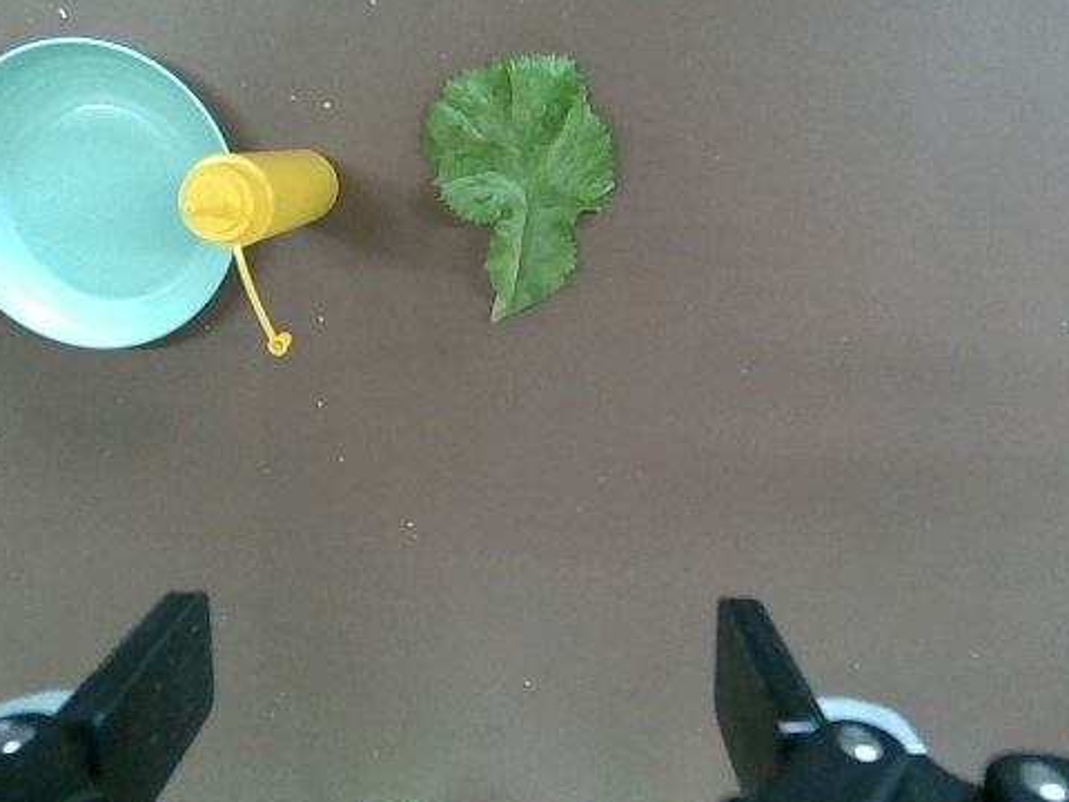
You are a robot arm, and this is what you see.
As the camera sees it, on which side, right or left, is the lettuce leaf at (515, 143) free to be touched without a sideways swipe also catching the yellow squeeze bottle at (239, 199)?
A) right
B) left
A
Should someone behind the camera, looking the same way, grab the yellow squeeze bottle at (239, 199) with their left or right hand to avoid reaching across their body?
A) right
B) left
B
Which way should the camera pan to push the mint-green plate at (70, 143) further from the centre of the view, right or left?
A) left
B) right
B
